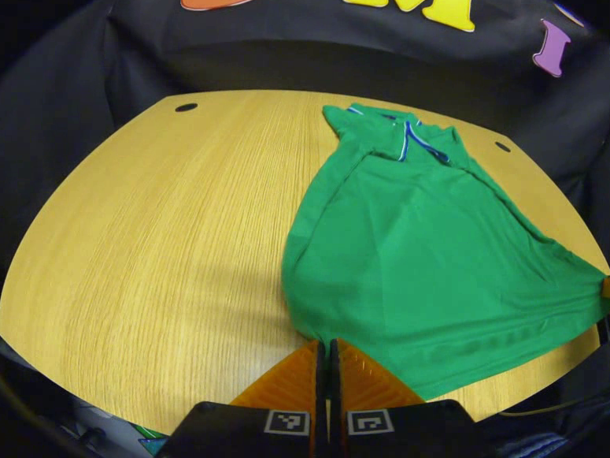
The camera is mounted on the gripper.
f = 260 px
Operator: Is the spot at [444, 141] or is the spot at [174, 266] the farther one from the camera? Reply in plain English.
Robot: Looking at the spot at [444, 141] and the spot at [174, 266], the one further back is the spot at [444, 141].
Operator: Is the spot at [400, 386] or is the spot at [386, 365] the farther one from the camera? Reply in plain English.
Robot: Looking at the spot at [400, 386] and the spot at [386, 365], the one further back is the spot at [386, 365].
Operator: Is the spot at [425, 203] or is the spot at [261, 242] the farther one from the camera? Reply in plain English.
Robot: Looking at the spot at [425, 203] and the spot at [261, 242], the one further back is the spot at [425, 203].
Operator: Along the viewing direction, how far away is the spot at [419, 377]? Answer in cm. Reply in plain English.
Robot: The spot at [419, 377] is at a depth of 13.6 cm.
